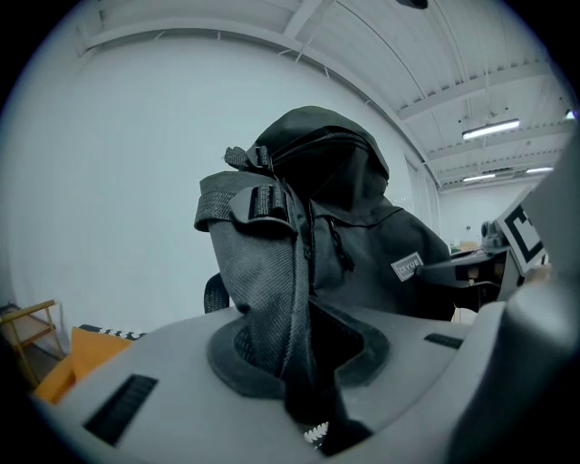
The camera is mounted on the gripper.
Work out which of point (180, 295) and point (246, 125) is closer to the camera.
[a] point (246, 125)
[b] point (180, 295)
b
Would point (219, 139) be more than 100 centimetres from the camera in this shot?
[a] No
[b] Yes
a
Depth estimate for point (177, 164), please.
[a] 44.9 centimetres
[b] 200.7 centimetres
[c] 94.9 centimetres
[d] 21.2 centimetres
a
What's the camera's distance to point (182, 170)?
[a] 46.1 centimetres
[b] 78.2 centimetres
a
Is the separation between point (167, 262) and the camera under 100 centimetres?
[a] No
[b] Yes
b
